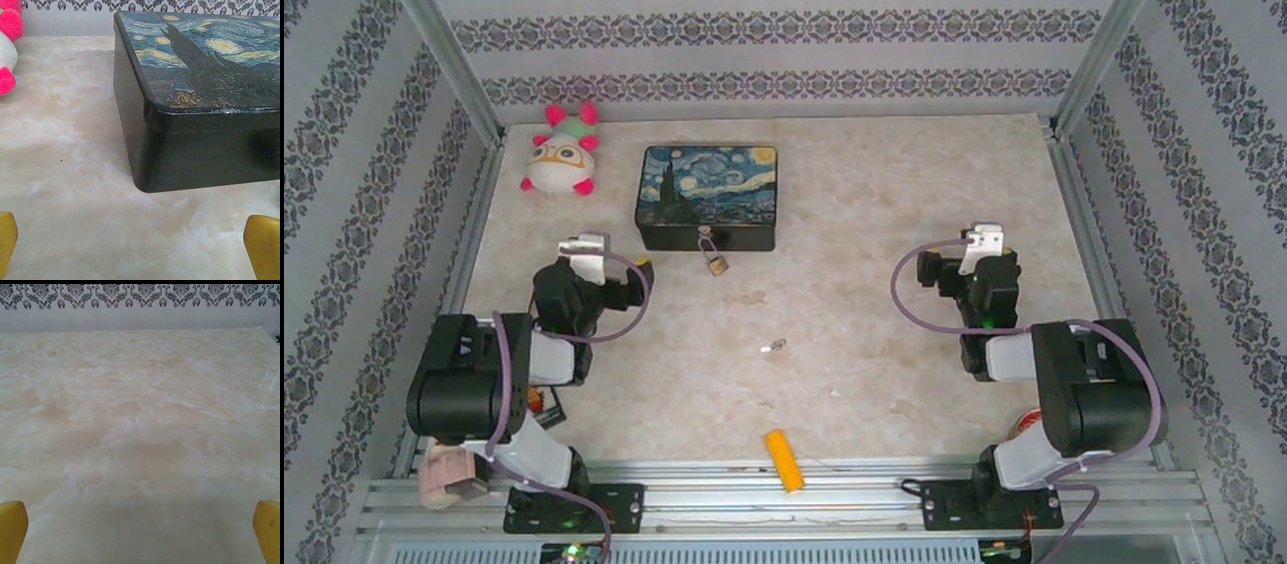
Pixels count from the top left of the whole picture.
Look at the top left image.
Question: Let me know the depth of the spot at (8, 129). I need it in inches. Round it.
Answer: 9

Question: Tell me how far into the scene the spot at (269, 97) sits, measured from the camera. I need it in inches. Round it.
Answer: 6

Question: Determine whether the spot at (81, 64) is located at a distance greater than 5 inches from the camera.
Answer: Yes

Question: Nearer to camera: the spot at (174, 141), or the spot at (64, 30)?
Answer: spot at (174, 141)

Question: Check whether the distance from the camera to the spot at (148, 196) exceeds 10 inches.
Answer: No

